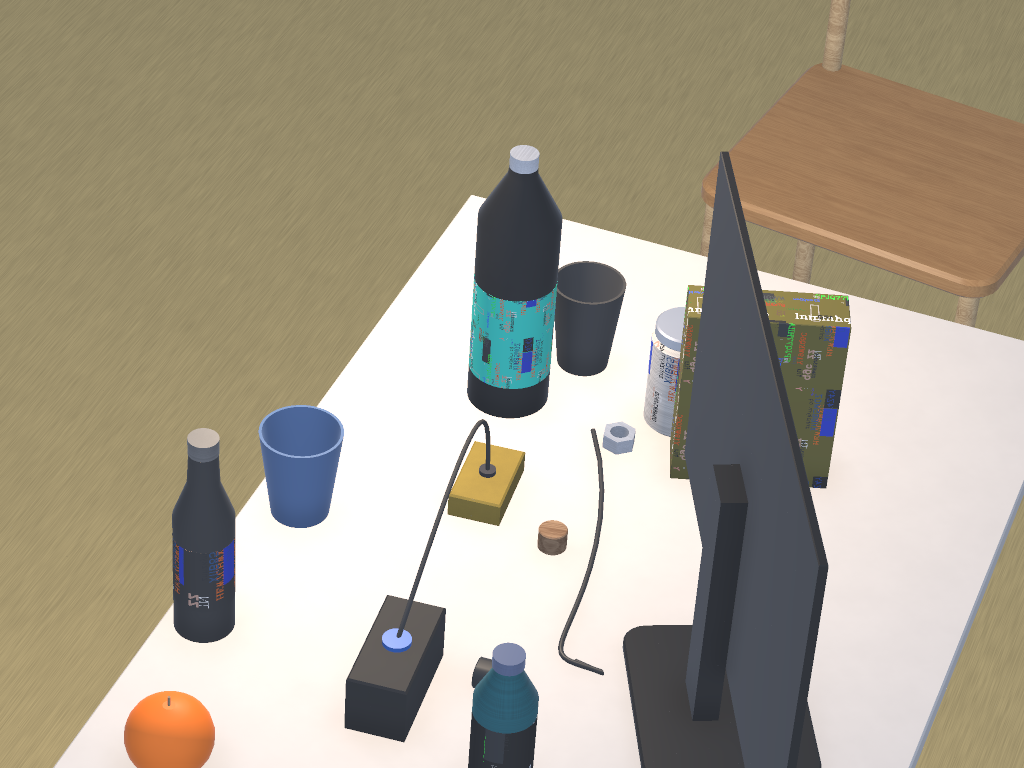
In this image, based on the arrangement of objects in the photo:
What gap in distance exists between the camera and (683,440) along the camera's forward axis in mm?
3148

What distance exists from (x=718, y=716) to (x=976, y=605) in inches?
13.41

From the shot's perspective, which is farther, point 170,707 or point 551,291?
point 551,291

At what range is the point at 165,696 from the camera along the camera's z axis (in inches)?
108.94

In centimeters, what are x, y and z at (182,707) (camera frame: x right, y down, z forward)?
(-30.0, 29.5, 275.6)

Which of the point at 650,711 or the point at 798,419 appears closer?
the point at 650,711

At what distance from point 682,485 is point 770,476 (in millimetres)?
562

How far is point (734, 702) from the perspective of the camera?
2.797 meters

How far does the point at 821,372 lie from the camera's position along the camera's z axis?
3.088 meters

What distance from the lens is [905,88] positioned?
14.425 ft

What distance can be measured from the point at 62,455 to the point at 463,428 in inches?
49.87

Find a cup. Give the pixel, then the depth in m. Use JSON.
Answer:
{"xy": [300, 462], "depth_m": 3.014}

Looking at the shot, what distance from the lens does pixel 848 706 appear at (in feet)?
9.576

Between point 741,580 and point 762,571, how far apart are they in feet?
0.357

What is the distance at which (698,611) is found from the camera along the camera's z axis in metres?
2.839

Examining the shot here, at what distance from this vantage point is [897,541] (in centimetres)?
312.0

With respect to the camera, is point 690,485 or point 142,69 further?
point 142,69

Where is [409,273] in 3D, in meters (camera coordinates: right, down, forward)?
(-0.161, -0.174, 4.750)
